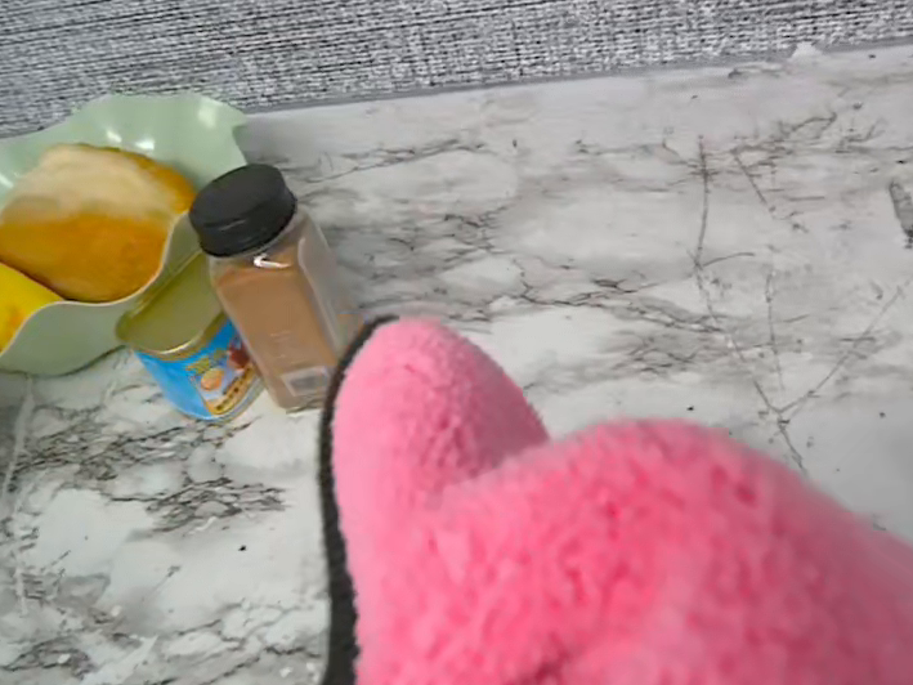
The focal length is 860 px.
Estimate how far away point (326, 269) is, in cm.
39.4
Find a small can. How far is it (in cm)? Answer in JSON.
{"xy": [204, 376], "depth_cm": 41.2}
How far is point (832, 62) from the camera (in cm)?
53.6
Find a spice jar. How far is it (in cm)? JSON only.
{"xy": [273, 269], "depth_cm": 36.6}
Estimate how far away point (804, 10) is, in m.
0.533
